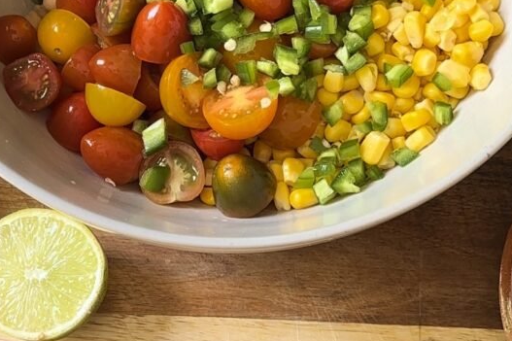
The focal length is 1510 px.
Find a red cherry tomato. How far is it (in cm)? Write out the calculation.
Pixel: (159, 32)
Opposite edges: (149, 60), (170, 2)
Apparent size = sqrt((170 - 149)**2 + (60 - 2)**2) = 62 px
Physical size ~ 2.4 cm
Depth = focal length * physical size / apparent size = 1510 * 2.4 / 62 = 58.5 cm
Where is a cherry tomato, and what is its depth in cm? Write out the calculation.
Pixel: (240, 112)
Opposite edges: (202, 115), (276, 107)
Apparent size = sqrt((276 - 202)**2 + (115 - 107)**2) = 74 px
Physical size ~ 2.8 cm
Depth = focal length * physical size / apparent size = 1510 * 2.8 / 74 = 57.1 cm
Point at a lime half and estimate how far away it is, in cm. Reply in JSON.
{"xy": [38, 274], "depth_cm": 57.7}
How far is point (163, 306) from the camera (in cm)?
57.9
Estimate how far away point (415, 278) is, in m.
0.585
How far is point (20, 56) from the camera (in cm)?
60.1
